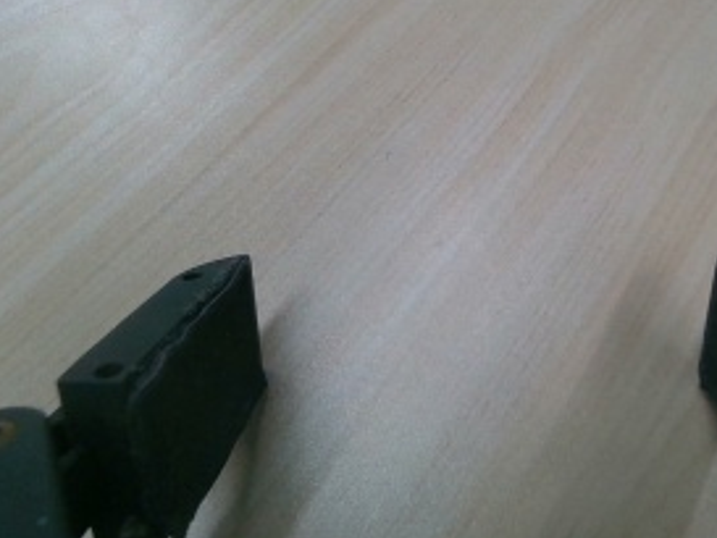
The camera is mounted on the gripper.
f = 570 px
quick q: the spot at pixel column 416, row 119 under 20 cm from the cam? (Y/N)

Y

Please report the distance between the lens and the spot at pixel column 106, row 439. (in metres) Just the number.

0.066

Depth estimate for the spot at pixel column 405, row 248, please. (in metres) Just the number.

0.121

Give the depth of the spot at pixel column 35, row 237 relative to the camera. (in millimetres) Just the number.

130

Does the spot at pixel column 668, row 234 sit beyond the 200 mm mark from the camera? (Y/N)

N

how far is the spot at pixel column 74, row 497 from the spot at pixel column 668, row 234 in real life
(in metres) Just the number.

0.114

